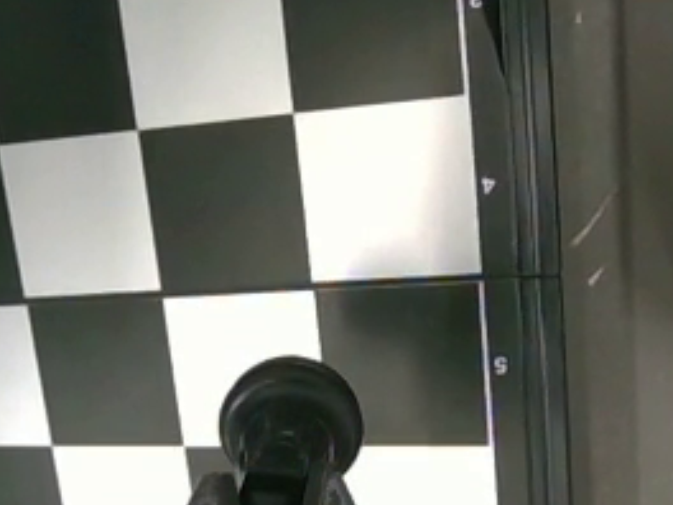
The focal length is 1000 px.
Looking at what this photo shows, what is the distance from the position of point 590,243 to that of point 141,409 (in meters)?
0.108

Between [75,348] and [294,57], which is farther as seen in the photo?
[75,348]

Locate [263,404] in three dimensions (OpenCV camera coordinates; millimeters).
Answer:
(-12, 25, 162)

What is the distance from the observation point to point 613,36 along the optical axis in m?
0.210

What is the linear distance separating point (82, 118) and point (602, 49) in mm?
111

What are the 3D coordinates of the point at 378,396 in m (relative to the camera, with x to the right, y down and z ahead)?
(0.009, 0.031, 0.215)

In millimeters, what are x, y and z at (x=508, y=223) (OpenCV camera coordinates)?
(34, -6, 202)

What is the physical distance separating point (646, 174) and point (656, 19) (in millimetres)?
31

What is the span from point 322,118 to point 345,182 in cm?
1.4

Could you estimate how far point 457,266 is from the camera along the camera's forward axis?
0.205 meters

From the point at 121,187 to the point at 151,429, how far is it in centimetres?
5.7

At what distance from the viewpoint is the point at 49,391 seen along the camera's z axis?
237 millimetres

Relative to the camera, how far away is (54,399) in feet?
0.777

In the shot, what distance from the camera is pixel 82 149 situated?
0.223 meters

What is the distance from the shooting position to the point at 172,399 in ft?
0.748

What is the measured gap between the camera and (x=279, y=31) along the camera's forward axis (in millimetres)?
207

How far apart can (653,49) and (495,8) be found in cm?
3.7

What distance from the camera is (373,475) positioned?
21.8 cm

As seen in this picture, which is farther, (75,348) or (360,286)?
(75,348)

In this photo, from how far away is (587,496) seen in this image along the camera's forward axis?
225mm
